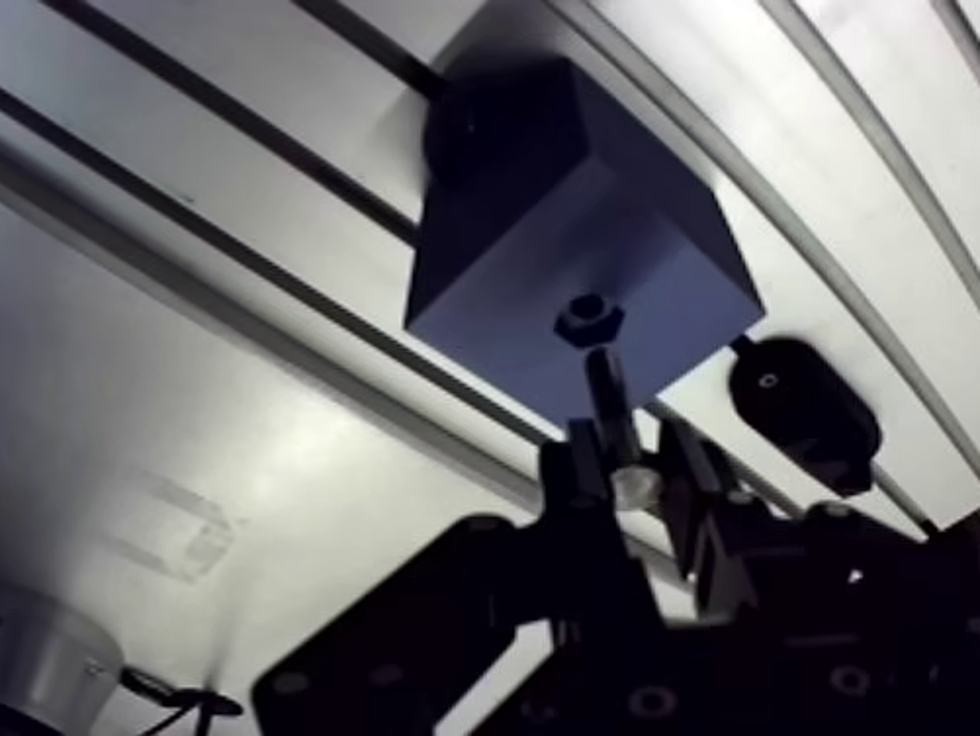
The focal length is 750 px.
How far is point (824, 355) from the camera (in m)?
0.309
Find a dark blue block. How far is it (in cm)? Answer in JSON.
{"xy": [570, 214], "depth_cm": 18.4}
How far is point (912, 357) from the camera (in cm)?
30.8
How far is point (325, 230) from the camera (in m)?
0.269
